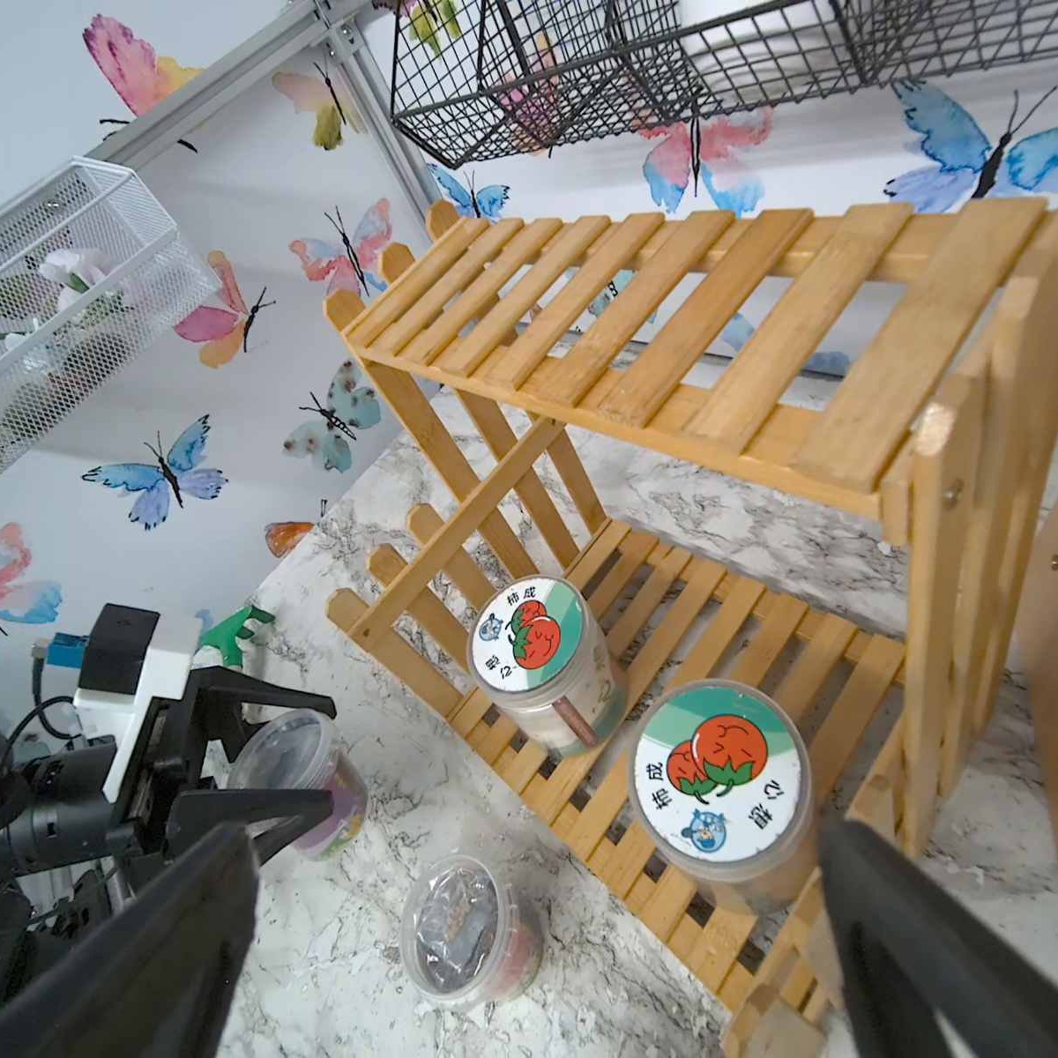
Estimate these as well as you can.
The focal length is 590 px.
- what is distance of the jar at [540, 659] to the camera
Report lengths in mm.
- Approximately 356mm.
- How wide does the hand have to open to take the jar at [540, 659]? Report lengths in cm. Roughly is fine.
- Approximately 8cm.
